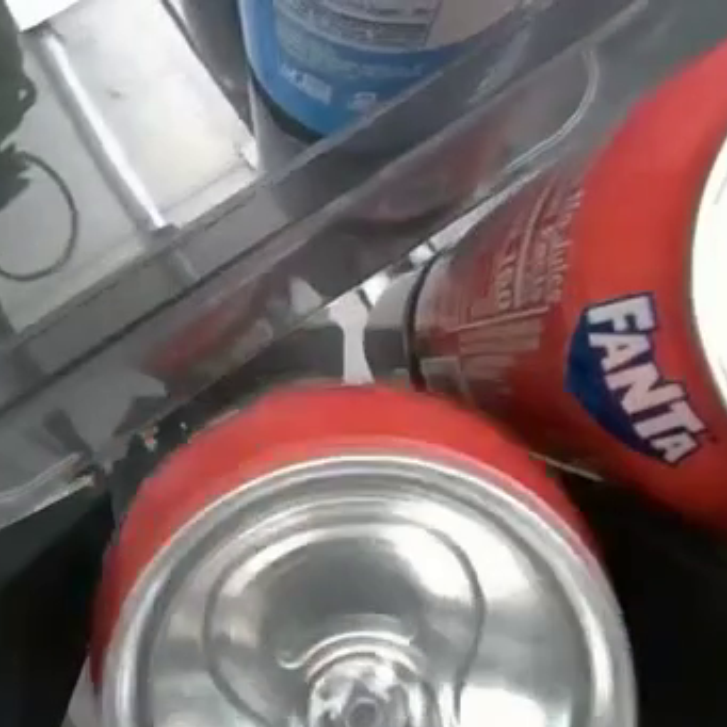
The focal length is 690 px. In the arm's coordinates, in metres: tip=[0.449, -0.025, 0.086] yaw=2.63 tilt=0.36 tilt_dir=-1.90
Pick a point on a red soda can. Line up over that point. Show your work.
Red soda can: pixel (354, 617)
Spot straight below the gripper: (340, 506)
Error right in the picture ≈ 0.001 m
Error up in the picture ≈ -0.004 m
Picture right, in the arm's axes = (cos(yaw), sin(yaw)) = (cos(2.63), sin(2.63)) = (-0.872, 0.490)
Picture up, in the arm's axes = (-sin(yaw), cos(yaw)) = (-0.490, -0.872)
Move = error right * picture right + error up * picture up = 0.001 * (-0.872, 0.490) + (-0.004) * (-0.490, -0.872) = (0.001, 0.004) m
New position = tip + move = (0.449, -0.025) + (0.001, 0.004) = (0.450, -0.021) m
Distance to move = sqrt(0.001^2 + 0.004^2) = 0.004 m
Lined up already (within 0.02 m)? 0.004 < 0.02, so yes
